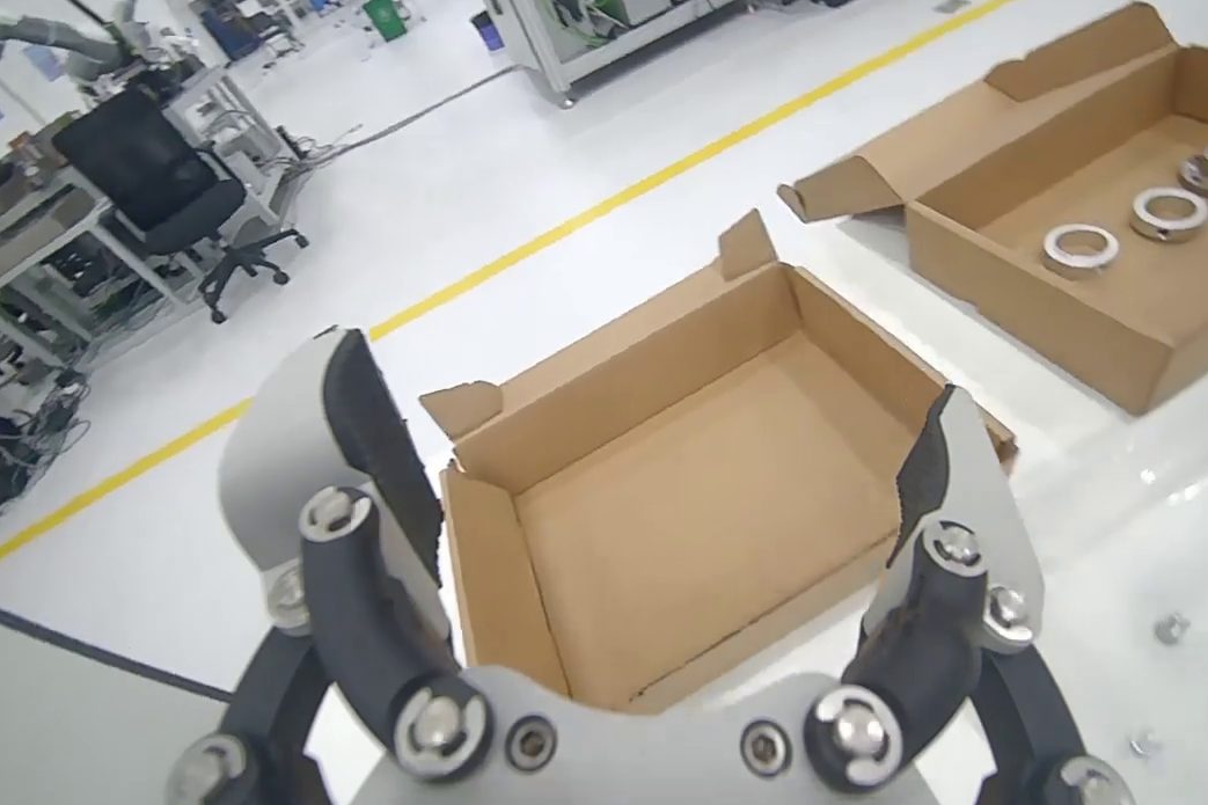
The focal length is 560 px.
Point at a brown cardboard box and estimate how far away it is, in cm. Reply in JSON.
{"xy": [673, 490], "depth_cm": 41.8}
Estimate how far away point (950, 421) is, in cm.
10.4
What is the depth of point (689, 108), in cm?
249.0
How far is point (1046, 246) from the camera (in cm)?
43.2
